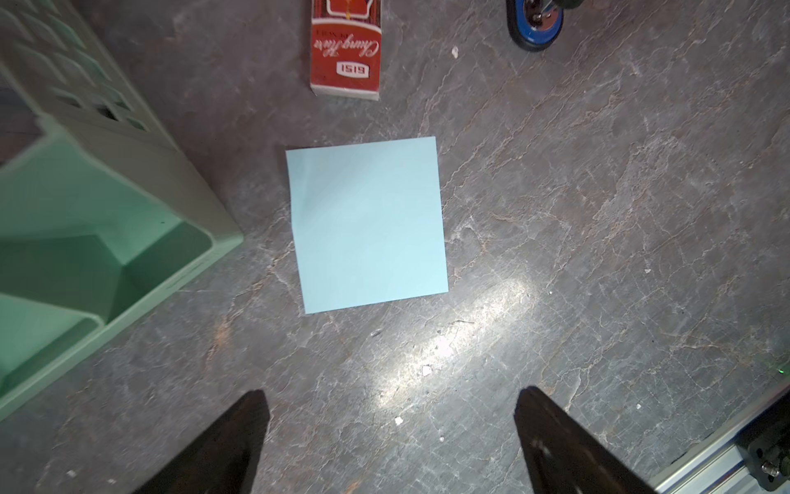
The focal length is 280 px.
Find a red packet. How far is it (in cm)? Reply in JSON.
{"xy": [347, 21], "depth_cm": 18.7}
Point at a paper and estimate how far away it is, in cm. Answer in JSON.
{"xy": [366, 201], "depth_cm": 21.8}
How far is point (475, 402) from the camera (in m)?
0.250
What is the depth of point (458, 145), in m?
0.222
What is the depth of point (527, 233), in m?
0.237
